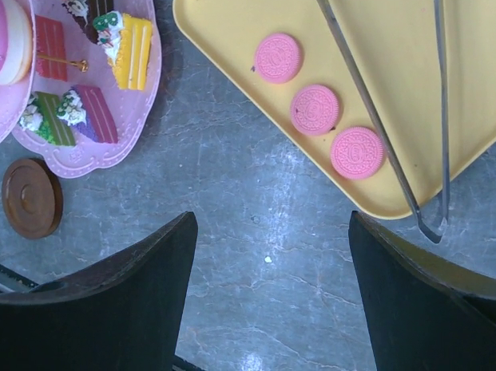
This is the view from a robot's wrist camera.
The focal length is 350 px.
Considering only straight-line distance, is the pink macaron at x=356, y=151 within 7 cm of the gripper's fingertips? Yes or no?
No
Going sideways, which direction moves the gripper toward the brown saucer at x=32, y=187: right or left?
Left
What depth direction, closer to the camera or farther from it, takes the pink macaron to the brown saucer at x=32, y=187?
Farther
